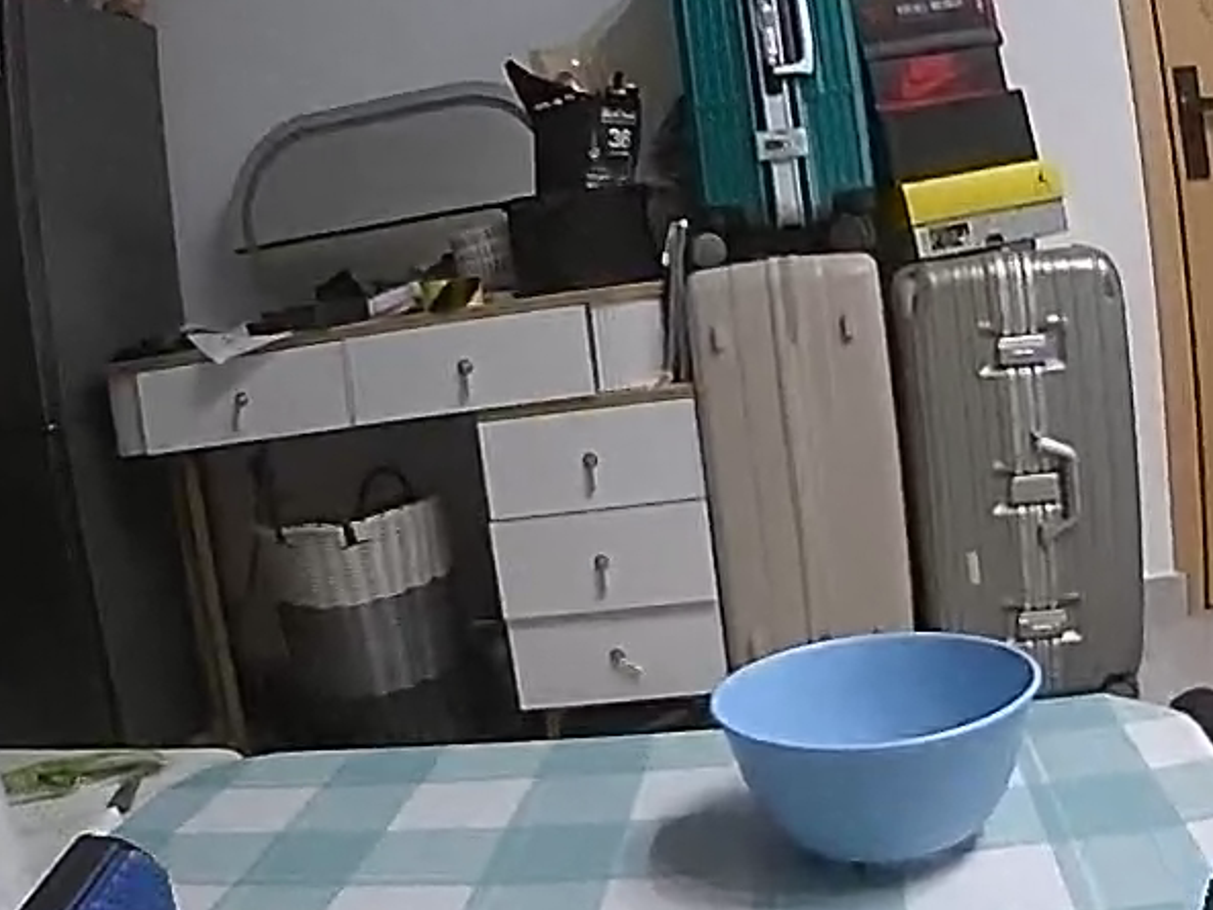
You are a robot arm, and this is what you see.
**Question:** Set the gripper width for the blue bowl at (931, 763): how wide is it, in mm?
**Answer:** 133 mm

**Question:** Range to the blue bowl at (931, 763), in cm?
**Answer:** Somewhere near 56.3 cm.

